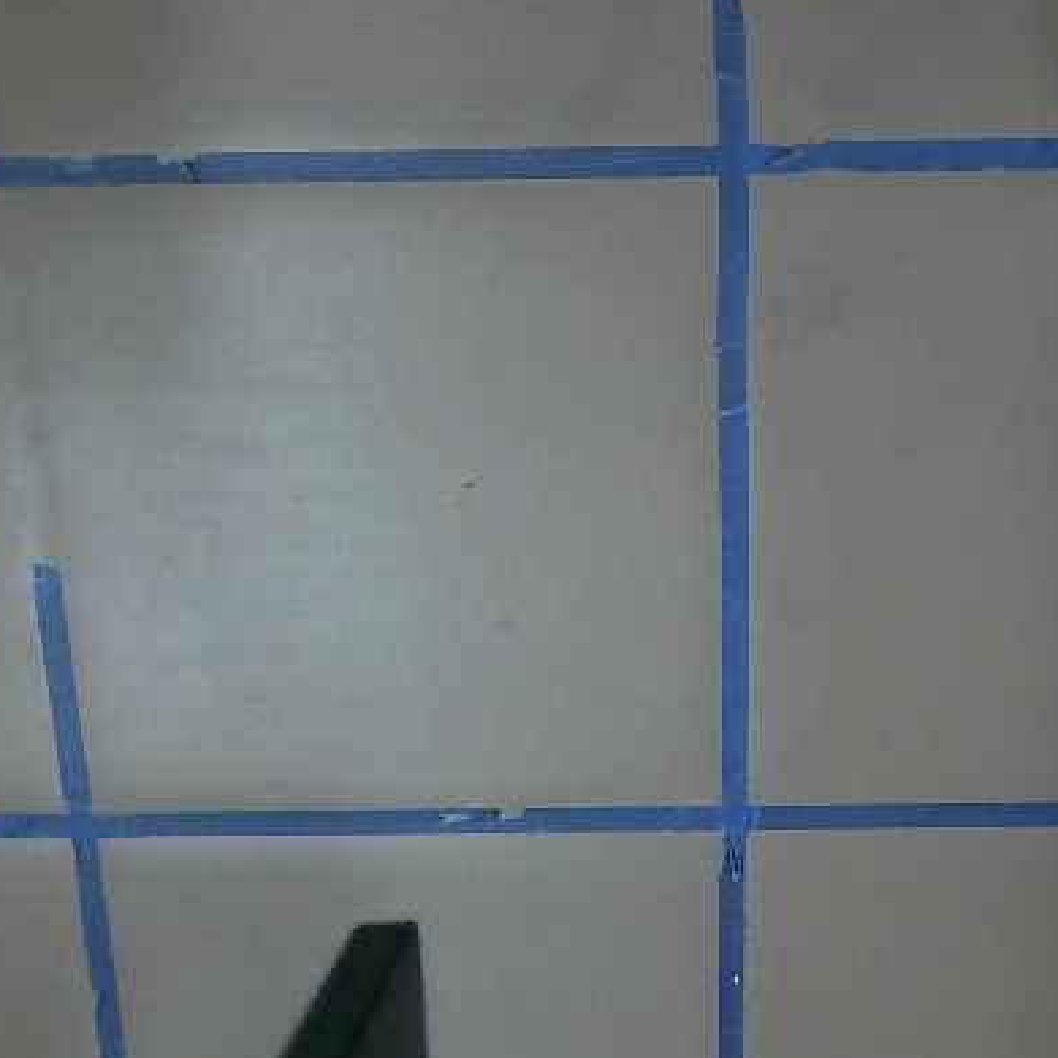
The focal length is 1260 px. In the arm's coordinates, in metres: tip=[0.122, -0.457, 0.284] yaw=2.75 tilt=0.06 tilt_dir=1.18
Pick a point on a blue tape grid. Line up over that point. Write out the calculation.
Blue tape grid: pixel (731, 492)
Where the gripper would land: (740, 515)
Offset right in the image: about -0.003 m
Offset up in the image: about 0.008 m
Image right, in the arm's axes = (cos(yaw), sin(yaw)) = (cos(2.75), sin(2.75)) = (-0.924, 0.382)
Image up, in the arm's axes = (-sin(yaw), cos(yaw)) = (-0.382, -0.924)
Move = offset right * image right + offset up * image up = -0.003 * (-0.924, 0.382) + 0.008 * (-0.382, -0.924) = (0.000, -0.009) m
Target = tip + move = (0.122, -0.457) + (0.000, -0.009) = (0.122, -0.466) m
Length of the move = sqrt(0.000^2 + (-0.009)^2) = 0.009 m
Lined up to begin with (within 0.02 m)? 0.009 < 0.02, so yes
